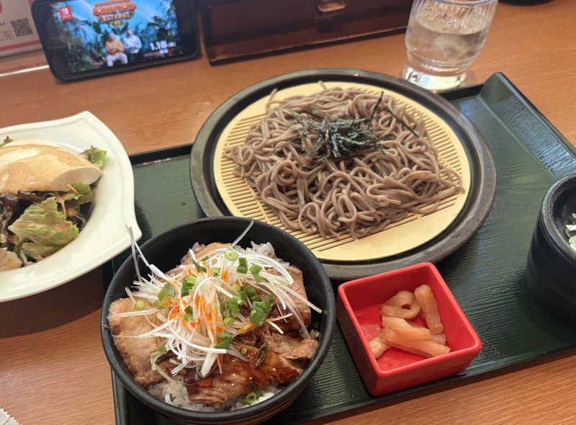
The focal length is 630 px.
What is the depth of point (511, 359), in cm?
42.3
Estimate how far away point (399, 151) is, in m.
0.521
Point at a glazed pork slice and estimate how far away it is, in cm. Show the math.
Position in the image: (241, 377)
Edges: (188, 395), (290, 361)
Size in pixels = √((290 - 188)² + (395 - 361)²) = 108 px
Physical size ≈ 6.1 cm
Distance = focal length × physical size / size in pixels = 630 × 6.1 / 108 = 35.6 cm
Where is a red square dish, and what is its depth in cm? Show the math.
Position in the image: (395, 359)
Edges: (338, 297), (469, 362)
Size in pixels = √((469 - 338)² + (362 - 297)²) = 146 px
Physical size ≈ 9.6 cm
Distance = focal length × physical size / size in pixels = 630 × 9.6 / 146 = 41.4 cm
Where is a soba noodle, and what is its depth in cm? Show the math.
Position in the image: (348, 178)
Edges: (227, 154), (460, 178)
Size in pixels = √((460 - 227)² + (178 - 154)²) = 234 px
Physical size ≈ 19.0 cm
Distance = focal length × physical size / size in pixels = 630 × 19.0 / 234 = 51.2 cm
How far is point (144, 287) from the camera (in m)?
0.388
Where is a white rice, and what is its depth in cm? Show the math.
Position in the image: (178, 387)
Edges: (194, 409), (266, 242)
Size in pixels = √((266 - 194)² + (409 - 242)²) = 182 px
Physical size ≈ 10.5 cm
Distance = focal length × physical size / size in pixels = 630 × 10.5 / 182 = 36.3 cm
